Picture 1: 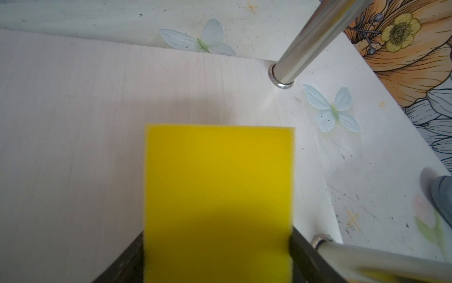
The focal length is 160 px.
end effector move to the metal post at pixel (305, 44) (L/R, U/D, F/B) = right 72 millimeters, up 92 millimeters and forward 86 millimeters
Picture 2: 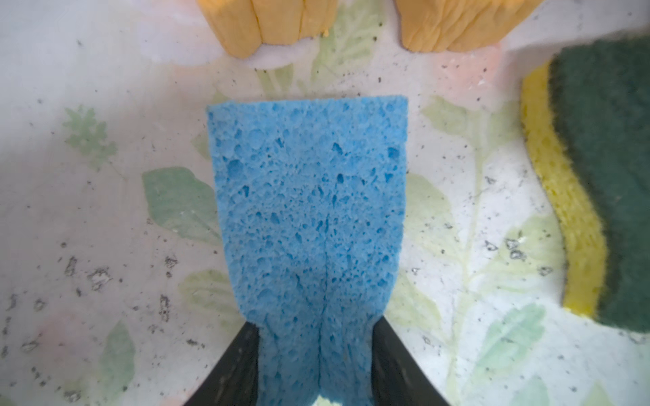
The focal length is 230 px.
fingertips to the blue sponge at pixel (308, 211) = left 2 millimeters, up 44 millimeters and forward 13 millimeters
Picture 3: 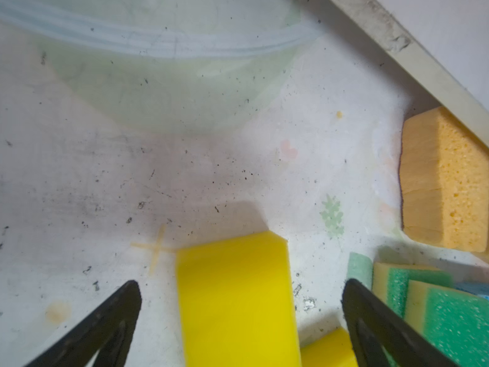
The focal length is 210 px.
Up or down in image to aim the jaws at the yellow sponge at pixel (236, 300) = down
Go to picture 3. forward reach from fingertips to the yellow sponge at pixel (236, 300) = 20 millimeters
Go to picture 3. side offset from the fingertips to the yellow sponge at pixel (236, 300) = left 3 millimeters
